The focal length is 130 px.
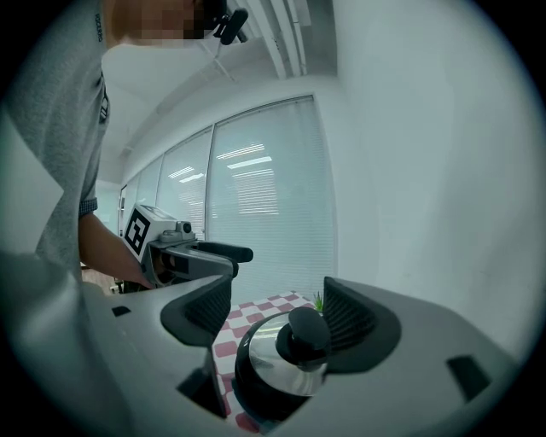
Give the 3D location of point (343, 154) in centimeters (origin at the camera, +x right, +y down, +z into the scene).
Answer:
(47.0, -41.5, 77.2)

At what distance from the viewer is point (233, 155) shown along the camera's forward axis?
42.71 inches

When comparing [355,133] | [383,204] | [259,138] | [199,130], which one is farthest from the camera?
[199,130]

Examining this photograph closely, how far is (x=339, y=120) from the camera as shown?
79.3 cm

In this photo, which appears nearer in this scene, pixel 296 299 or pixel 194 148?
pixel 296 299

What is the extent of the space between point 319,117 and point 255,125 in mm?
570

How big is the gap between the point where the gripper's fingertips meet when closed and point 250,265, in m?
0.91

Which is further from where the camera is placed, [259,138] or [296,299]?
[259,138]

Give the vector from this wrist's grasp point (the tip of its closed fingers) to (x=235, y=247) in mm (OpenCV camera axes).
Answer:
(-57, 0, 101)

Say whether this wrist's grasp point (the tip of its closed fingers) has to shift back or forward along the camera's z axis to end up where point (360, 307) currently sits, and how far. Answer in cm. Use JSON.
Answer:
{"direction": "back", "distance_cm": 5.8}

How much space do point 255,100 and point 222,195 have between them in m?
1.03

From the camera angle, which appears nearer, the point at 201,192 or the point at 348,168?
the point at 348,168

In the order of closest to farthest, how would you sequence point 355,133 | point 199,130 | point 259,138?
1. point 355,133
2. point 259,138
3. point 199,130

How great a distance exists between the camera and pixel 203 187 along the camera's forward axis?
1155 millimetres

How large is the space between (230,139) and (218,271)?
4.369 feet

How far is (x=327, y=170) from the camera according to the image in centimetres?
82.8

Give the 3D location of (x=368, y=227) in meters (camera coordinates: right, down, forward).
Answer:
(0.583, 0.071, 0.692)

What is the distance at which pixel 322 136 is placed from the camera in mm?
846

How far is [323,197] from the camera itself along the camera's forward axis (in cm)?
82.2

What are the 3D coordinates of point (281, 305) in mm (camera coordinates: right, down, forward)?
(38, 490, 620)

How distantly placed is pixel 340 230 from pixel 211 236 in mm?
1031

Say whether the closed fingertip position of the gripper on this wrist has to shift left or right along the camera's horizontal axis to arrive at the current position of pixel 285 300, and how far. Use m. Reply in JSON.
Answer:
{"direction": "right", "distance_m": 0.072}

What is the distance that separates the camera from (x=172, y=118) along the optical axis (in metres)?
1.57

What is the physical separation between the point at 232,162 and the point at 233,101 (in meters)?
0.83

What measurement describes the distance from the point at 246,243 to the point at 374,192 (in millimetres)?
967

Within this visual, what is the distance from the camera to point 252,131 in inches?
41.34

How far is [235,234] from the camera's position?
1001mm
